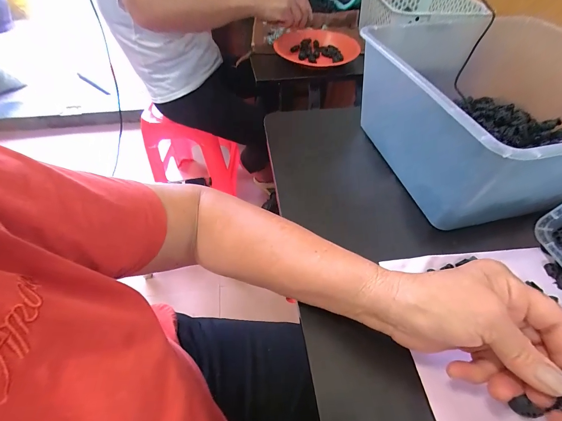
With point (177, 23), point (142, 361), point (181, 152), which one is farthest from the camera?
point (181, 152)

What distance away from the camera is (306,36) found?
71.9 centimetres

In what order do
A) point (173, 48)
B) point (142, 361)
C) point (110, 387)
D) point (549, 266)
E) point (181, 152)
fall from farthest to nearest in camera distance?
point (181, 152) → point (173, 48) → point (549, 266) → point (142, 361) → point (110, 387)

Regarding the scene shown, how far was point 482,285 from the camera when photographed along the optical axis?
0.623ft

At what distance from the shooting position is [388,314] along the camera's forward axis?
210 millimetres

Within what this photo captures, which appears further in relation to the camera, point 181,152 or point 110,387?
point 181,152

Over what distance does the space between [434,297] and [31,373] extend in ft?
0.809

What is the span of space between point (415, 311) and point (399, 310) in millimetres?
11

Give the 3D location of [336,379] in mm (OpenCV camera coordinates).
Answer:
(57, 173, 284)

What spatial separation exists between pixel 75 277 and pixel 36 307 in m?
0.030

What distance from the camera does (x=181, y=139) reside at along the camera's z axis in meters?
1.366

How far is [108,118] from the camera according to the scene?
157.1 centimetres

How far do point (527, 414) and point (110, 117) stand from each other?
1.909m

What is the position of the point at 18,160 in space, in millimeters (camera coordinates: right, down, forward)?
(-171, -33, 180)

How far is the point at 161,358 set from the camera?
215mm

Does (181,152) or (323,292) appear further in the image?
(181,152)

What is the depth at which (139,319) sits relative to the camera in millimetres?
219

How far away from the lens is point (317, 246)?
255 millimetres

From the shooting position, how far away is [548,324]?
188mm

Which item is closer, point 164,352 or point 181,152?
point 164,352

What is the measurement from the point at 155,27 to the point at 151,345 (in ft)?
2.174

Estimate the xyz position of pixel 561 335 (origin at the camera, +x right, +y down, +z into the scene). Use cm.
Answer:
(18.6, 8.3, 18.4)

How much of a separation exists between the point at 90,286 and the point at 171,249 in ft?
0.305
